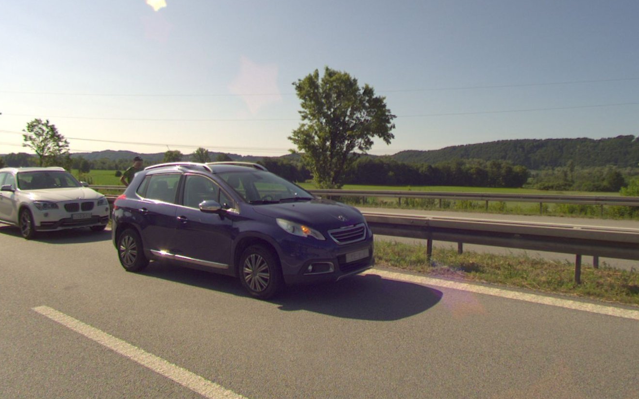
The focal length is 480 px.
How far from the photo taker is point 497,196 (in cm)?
1974

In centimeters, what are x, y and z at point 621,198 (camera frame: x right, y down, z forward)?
(1020, -8, 1709)

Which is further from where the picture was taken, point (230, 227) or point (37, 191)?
point (37, 191)

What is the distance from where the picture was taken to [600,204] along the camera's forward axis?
17.5 meters

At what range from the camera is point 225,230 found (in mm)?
5683

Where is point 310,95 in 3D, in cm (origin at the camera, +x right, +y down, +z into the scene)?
(-56, -633, 2988)

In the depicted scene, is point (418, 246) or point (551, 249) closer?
point (551, 249)

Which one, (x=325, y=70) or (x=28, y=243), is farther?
(x=325, y=70)

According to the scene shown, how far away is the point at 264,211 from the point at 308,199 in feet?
3.09

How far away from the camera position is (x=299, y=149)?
101 ft

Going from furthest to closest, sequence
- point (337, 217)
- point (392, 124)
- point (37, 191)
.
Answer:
point (392, 124) > point (37, 191) > point (337, 217)

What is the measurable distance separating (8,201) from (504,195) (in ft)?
55.3

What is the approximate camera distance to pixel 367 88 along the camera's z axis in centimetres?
3057

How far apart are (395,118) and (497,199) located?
1150 centimetres

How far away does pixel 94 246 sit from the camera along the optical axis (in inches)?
363

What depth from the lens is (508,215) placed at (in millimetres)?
19191

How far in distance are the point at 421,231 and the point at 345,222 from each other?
6.65 ft

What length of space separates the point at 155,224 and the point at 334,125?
24.2 metres

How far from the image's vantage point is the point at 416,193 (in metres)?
21.9

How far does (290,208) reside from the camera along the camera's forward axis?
5.58m

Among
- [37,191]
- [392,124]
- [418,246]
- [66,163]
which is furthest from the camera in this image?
[66,163]

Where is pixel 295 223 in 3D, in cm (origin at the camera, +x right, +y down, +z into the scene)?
(-26, 25, 526)

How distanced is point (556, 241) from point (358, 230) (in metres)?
2.45
